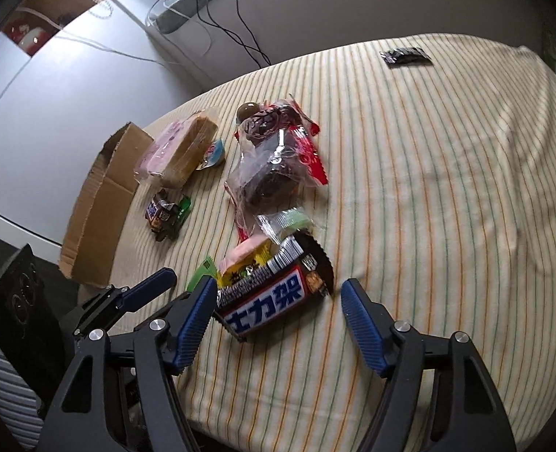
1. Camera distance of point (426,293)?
98 mm.
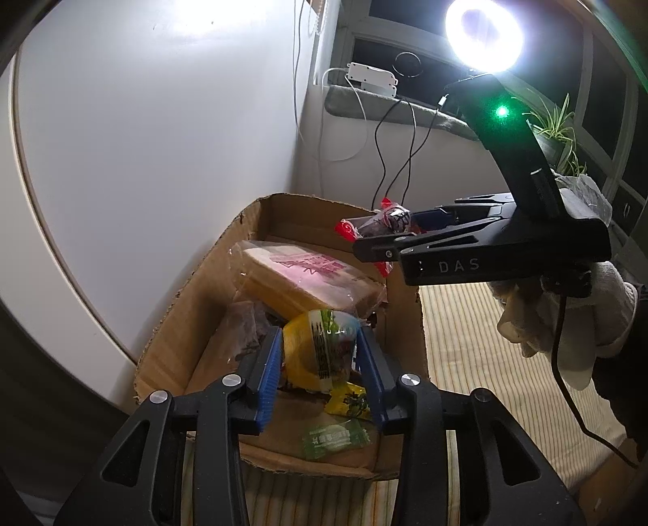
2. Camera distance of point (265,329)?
179 mm.
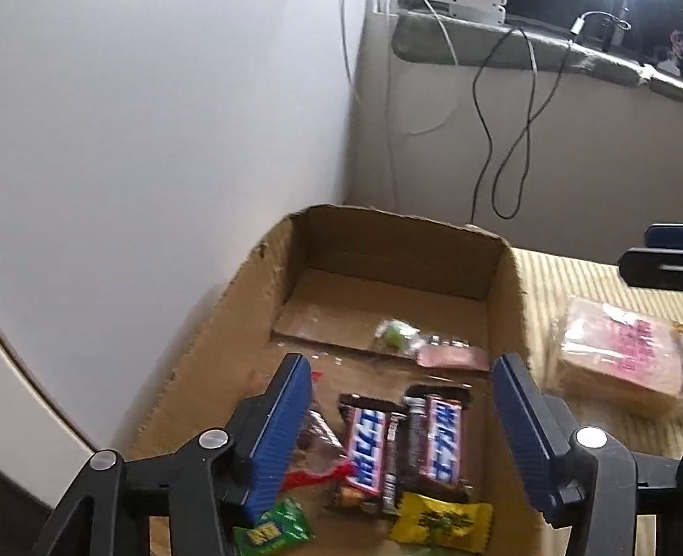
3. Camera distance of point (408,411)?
218 mm.
